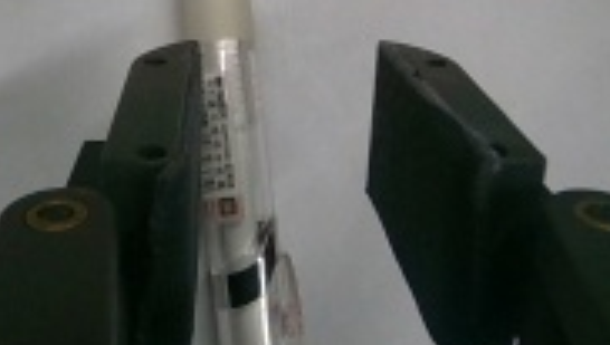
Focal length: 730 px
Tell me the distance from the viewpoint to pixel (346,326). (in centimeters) Approximately 13.4 centimeters.
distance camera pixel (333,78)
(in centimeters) Looks like 13.8 centimeters.
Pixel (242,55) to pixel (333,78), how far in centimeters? Somewhere around 3.3 centimeters.
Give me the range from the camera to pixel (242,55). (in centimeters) Depth: 10.8 centimeters.
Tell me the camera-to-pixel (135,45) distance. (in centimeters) It's 12.1 centimeters away.
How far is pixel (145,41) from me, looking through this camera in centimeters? It's about 12.1 centimeters away.
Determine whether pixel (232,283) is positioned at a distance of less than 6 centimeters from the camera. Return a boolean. False
